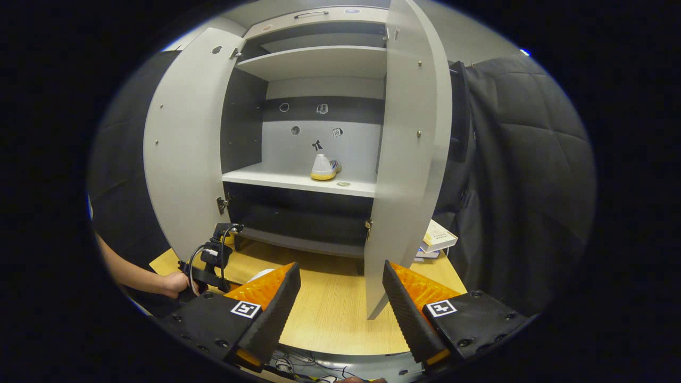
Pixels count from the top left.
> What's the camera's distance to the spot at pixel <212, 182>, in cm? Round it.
Approximately 40 cm.
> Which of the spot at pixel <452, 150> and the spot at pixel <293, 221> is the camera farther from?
The spot at pixel <452, 150>.
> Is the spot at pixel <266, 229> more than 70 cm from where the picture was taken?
Nope.
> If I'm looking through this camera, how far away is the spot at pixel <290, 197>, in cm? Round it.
Approximately 71 cm.
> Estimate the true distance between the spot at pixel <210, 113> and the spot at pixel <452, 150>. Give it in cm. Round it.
Approximately 114 cm.
